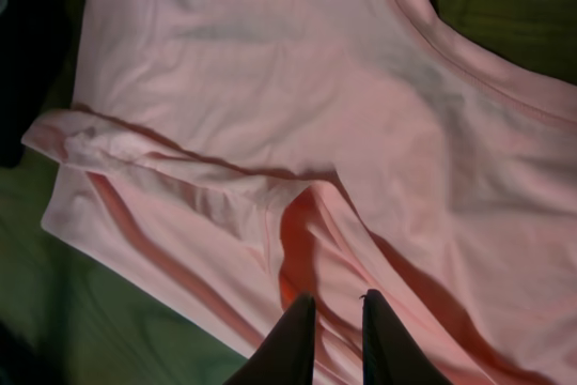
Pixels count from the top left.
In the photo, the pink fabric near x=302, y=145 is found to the left of the gripper.
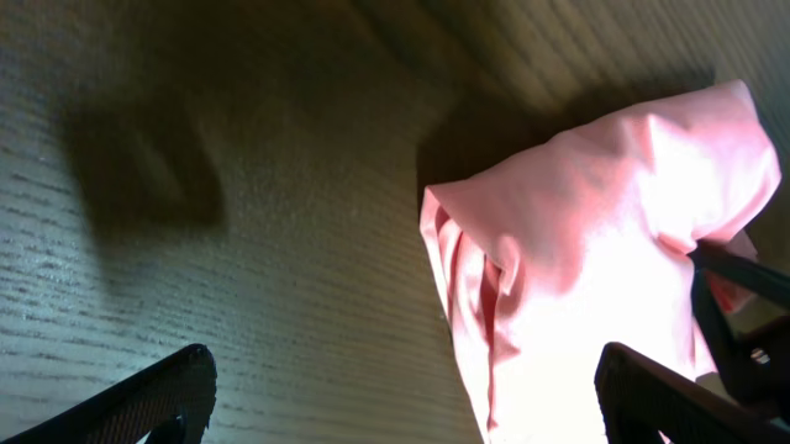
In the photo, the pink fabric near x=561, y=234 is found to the right of the gripper.
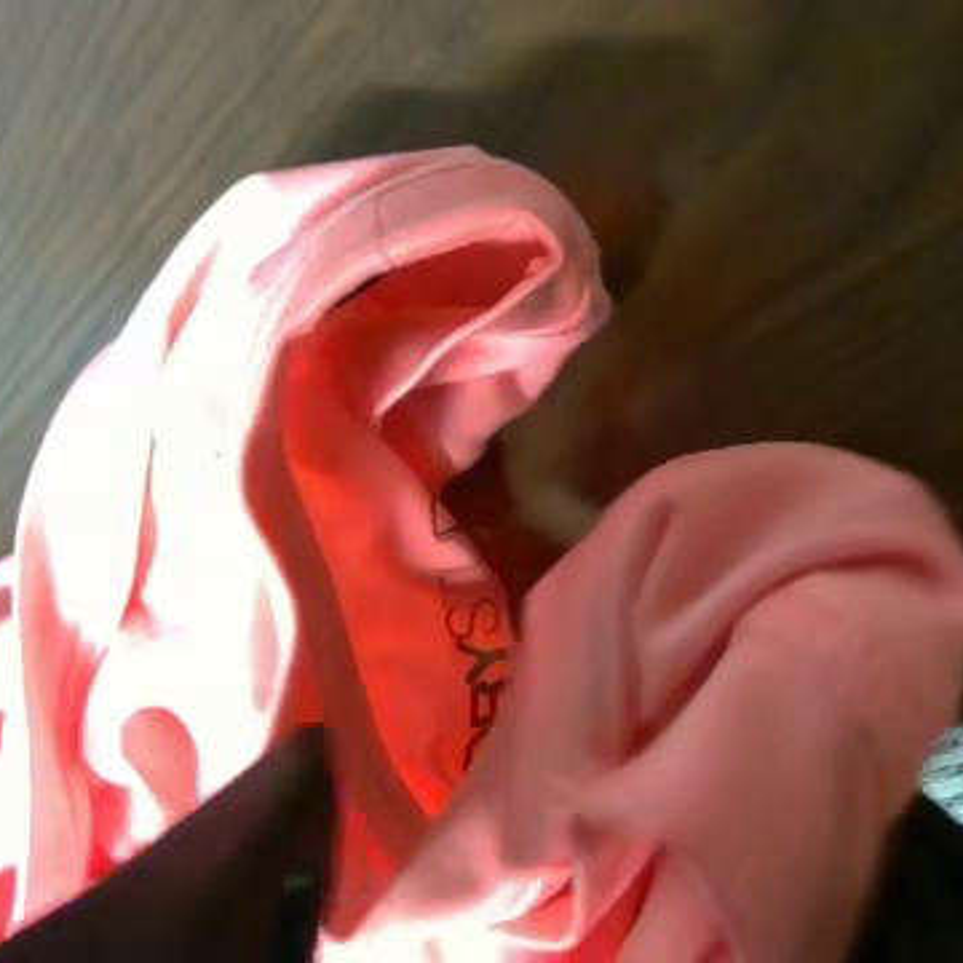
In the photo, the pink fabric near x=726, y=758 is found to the right of the gripper.
